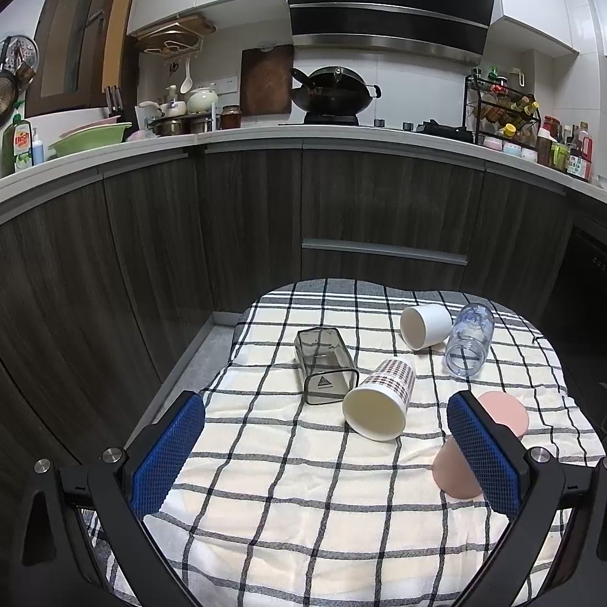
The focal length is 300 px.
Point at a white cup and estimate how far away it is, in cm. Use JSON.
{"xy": [424, 325], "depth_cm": 41.4}
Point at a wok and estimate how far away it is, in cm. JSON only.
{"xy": [334, 93], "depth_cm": 83.3}
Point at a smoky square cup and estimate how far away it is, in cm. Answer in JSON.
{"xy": [324, 362], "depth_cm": 34.4}
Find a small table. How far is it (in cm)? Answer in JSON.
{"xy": [275, 360], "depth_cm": 42.1}
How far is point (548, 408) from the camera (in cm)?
33.3
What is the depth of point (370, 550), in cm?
20.1
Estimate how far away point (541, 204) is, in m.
0.78
